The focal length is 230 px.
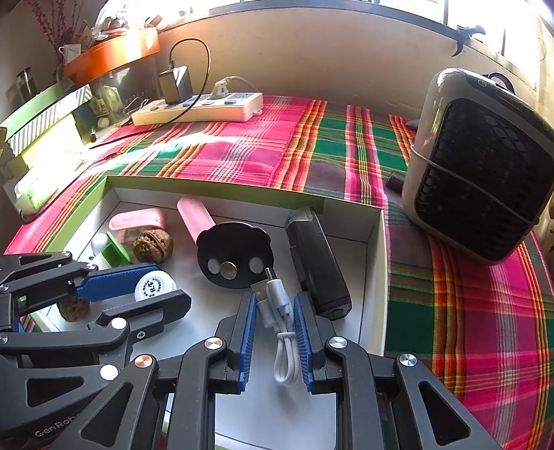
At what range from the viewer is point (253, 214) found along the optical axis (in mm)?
164

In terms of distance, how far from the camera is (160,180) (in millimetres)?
165

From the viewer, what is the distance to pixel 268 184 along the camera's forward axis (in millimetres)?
208

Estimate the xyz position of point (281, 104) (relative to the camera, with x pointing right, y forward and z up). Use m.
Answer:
(0.008, 0.363, 0.208)

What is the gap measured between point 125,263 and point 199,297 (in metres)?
0.056

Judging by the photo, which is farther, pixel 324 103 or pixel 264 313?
pixel 324 103

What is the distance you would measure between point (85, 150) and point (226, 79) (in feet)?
1.050

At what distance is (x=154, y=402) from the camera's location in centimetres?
5.0

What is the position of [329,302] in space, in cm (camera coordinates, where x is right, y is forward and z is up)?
(2.5, 10.4, -3.7)

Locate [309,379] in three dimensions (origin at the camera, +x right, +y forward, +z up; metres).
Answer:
(0.011, 0.064, -0.051)

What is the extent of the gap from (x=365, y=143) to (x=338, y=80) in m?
0.229

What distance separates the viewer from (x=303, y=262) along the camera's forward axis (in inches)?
4.77

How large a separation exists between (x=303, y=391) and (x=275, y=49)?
53.9 cm

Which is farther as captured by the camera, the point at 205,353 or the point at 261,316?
the point at 261,316

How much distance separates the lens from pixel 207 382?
0.058 meters

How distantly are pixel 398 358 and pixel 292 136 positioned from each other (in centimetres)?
26.6

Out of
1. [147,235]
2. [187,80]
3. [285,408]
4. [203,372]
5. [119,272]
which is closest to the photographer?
[203,372]

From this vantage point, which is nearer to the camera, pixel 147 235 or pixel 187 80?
pixel 147 235

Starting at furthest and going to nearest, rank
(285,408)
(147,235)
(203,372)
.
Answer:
(147,235) > (285,408) > (203,372)

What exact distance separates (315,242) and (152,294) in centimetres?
9.8

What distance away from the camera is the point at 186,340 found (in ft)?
0.381

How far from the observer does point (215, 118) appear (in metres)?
0.319

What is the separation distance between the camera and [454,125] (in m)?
0.101
